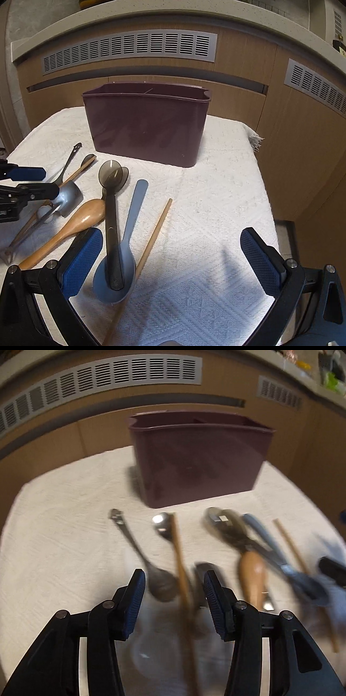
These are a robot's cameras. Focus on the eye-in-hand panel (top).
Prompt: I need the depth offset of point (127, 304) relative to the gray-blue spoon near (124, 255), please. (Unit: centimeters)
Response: -3.3 centimeters

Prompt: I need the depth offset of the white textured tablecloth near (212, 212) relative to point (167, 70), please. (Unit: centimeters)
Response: -17.9 centimeters

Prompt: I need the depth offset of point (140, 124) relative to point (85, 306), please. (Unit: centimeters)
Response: 11.5 centimeters

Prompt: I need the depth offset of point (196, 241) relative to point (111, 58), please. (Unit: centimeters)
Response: -19.2 centimeters

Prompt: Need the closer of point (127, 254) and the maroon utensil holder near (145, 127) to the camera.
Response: point (127, 254)

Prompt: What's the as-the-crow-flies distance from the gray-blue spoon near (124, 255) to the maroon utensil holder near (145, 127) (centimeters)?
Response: 15.7 centimeters

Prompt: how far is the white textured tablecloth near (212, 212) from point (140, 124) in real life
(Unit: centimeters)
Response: 14.5 centimeters

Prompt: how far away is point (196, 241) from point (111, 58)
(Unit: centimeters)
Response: 47.3 centimeters

